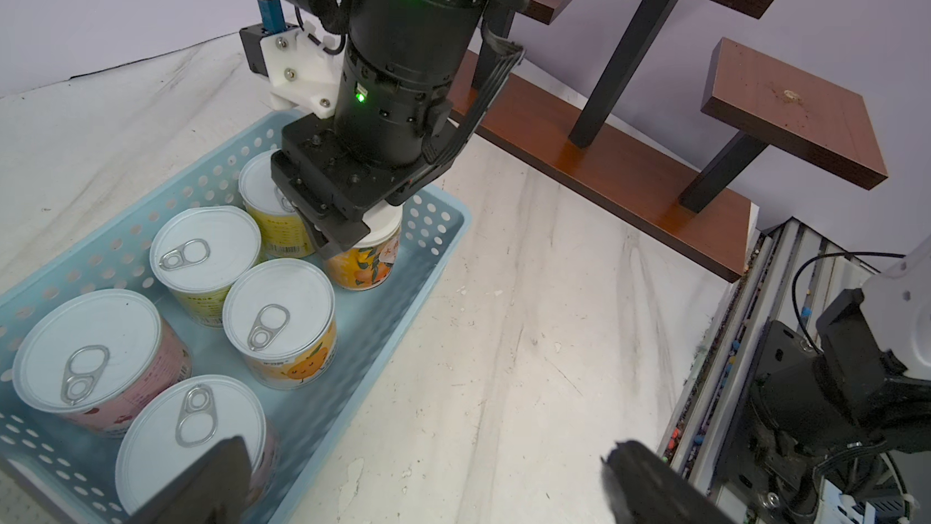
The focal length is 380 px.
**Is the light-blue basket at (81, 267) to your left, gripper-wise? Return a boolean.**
true

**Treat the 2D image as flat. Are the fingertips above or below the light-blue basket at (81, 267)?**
below

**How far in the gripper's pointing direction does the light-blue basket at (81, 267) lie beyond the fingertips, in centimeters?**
15.7 cm

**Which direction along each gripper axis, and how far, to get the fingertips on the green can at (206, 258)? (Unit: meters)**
0.169 m to the left; 0.045 m down; 0.185 m forward

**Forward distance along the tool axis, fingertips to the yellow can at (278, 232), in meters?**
0.237 m

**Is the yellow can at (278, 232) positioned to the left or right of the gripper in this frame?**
left

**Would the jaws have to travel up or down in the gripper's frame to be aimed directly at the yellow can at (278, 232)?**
down

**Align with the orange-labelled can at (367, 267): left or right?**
left

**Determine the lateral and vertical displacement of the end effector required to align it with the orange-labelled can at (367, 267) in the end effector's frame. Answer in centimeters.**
5.4 cm to the left; 6.4 cm down

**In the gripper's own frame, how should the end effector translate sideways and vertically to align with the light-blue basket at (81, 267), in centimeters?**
23.5 cm to the left; 3.5 cm down

